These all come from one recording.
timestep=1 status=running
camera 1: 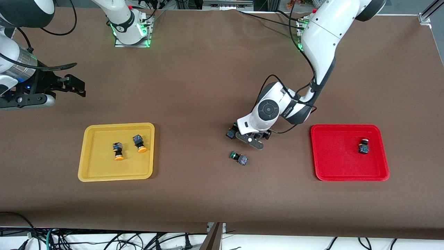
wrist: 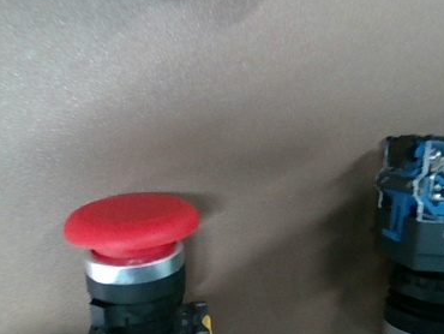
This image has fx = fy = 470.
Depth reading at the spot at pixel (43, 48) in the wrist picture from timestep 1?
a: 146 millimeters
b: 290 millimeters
a
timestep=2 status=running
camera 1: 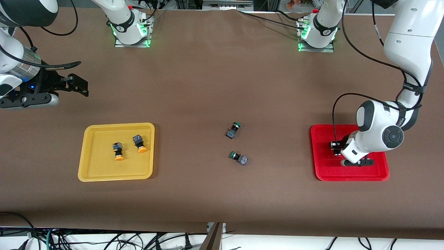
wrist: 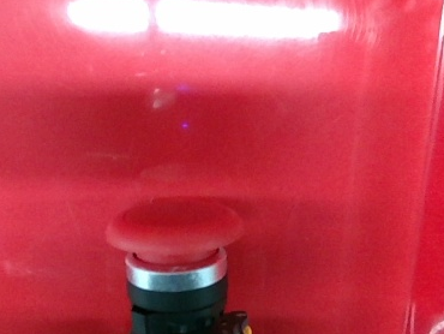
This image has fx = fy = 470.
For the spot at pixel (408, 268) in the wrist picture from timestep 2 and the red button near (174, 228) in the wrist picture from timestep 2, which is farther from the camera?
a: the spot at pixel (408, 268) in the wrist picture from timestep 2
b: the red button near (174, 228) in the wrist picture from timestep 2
a
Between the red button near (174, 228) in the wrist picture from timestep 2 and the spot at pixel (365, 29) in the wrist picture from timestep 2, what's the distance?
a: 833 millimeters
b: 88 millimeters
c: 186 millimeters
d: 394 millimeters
b
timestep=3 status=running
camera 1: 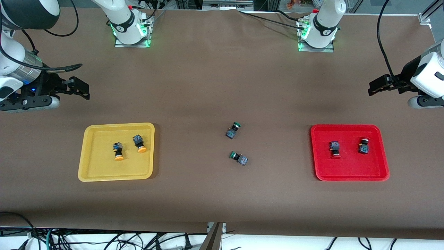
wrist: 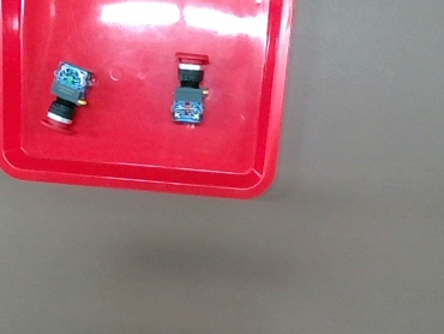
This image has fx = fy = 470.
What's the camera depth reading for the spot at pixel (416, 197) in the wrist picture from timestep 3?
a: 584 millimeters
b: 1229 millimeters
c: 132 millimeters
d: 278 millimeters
a
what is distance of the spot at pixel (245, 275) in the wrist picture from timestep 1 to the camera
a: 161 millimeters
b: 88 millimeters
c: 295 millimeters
a
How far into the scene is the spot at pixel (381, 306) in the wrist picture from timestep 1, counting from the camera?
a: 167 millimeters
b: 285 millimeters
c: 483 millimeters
a
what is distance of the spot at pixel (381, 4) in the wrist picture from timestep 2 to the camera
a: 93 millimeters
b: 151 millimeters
b
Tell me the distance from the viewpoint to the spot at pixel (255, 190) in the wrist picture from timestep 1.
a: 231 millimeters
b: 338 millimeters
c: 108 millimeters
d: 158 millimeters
d
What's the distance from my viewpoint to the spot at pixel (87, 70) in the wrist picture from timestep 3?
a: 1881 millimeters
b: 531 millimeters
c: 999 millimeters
b
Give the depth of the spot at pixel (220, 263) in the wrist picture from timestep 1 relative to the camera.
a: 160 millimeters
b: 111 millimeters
a
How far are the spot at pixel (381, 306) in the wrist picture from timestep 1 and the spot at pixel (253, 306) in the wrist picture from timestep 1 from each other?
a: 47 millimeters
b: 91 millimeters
a
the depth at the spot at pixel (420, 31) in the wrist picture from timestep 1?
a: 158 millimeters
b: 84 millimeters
a
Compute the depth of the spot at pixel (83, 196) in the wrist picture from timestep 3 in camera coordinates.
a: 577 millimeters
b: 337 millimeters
a
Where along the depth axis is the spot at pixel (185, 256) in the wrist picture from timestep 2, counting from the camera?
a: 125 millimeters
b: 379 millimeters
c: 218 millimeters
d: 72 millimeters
a
